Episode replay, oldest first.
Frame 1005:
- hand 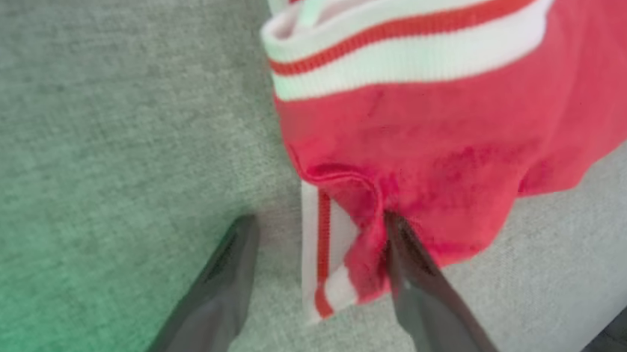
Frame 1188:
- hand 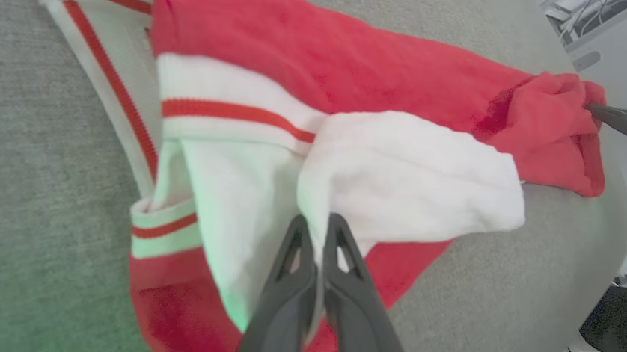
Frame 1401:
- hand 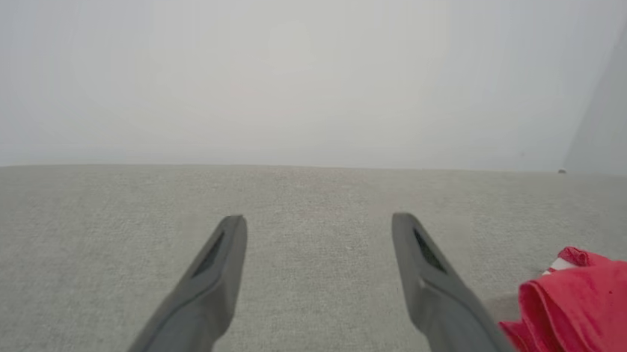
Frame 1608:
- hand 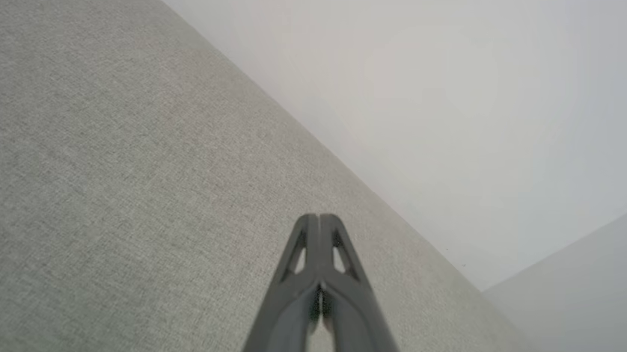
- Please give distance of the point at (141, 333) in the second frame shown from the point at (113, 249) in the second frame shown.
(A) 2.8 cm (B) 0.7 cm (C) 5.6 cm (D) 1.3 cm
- (A) 2.8 cm
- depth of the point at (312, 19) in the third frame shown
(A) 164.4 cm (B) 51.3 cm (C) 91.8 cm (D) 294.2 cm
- (B) 51.3 cm
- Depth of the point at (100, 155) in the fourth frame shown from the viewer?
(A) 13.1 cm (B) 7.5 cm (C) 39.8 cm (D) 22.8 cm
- (D) 22.8 cm
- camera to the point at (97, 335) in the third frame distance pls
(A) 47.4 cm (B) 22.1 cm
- (B) 22.1 cm
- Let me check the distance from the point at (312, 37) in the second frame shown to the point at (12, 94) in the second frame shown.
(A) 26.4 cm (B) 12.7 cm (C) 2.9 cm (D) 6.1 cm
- (B) 12.7 cm
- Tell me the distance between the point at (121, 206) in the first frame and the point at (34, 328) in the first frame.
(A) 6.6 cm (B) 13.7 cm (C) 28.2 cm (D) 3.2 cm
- (D) 3.2 cm
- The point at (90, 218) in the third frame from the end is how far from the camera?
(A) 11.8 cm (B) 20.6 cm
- (A) 11.8 cm
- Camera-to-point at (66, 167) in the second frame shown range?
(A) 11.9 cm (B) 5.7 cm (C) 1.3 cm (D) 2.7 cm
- (A) 11.9 cm
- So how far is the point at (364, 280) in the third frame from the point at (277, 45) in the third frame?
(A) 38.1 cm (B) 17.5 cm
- (A) 38.1 cm
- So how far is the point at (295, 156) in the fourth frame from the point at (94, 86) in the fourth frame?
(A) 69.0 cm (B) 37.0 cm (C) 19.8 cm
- (C) 19.8 cm
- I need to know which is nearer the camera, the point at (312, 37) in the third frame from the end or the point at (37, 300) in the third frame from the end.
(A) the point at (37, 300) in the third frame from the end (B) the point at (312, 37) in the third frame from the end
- (A) the point at (37, 300) in the third frame from the end
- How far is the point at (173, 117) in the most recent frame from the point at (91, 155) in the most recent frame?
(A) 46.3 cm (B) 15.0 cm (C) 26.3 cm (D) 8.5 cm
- (D) 8.5 cm
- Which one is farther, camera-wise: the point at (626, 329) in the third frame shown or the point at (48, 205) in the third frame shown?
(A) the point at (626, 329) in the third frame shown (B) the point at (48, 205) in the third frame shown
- (B) the point at (48, 205) in the third frame shown
